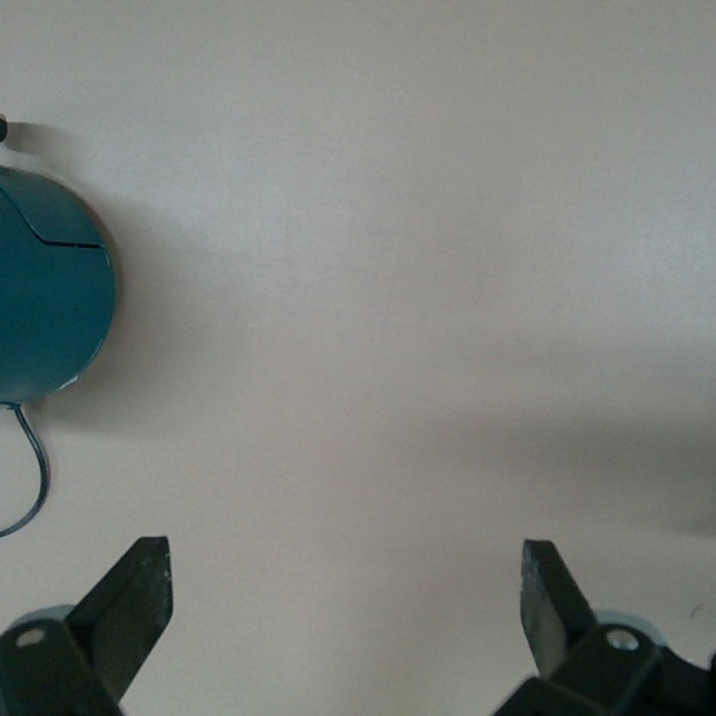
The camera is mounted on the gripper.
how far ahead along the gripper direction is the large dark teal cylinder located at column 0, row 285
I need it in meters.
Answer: 0.272 m.
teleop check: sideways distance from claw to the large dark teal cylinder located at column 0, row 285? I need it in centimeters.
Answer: 26.7 cm left.
